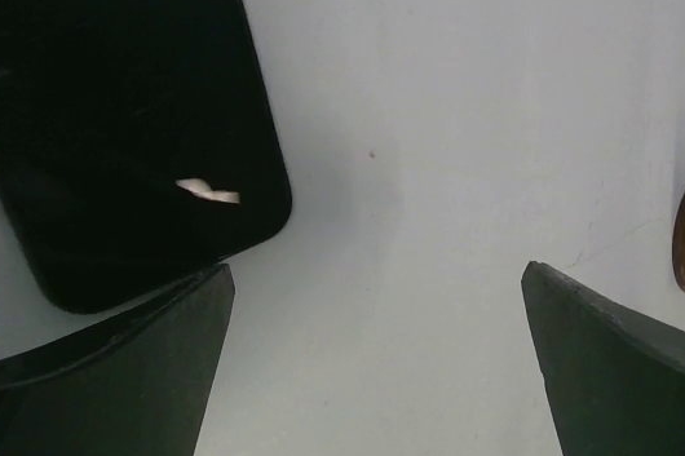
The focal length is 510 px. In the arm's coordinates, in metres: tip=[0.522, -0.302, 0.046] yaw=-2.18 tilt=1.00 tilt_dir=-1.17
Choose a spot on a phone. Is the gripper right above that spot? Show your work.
Phone: at (115, 107)
Going straight down, the gripper lands at: (315, 251)
Error right in the picture: about -0.062 m
Error up in the picture: about 0.045 m
Picture right, in the arm's axes = (cos(yaw), sin(yaw)) = (cos(-2.18), sin(-2.18)) = (-0.572, -0.820)
Picture up, in the arm's axes = (-sin(yaw), cos(yaw)) = (0.820, -0.572)
Move = error right * picture right + error up * picture up = -0.062 * (-0.572, -0.820) + 0.045 * (0.820, -0.572) = (0.072, 0.025) m
New position = tip + move = (0.522, -0.302) + (0.072, 0.025) = (0.594, -0.277) m
Length of the move = sqrt(0.072^2 + 0.025^2) = 0.076 m
Lined up (within 0.02 m)? 0.076 >= 0.02, so no
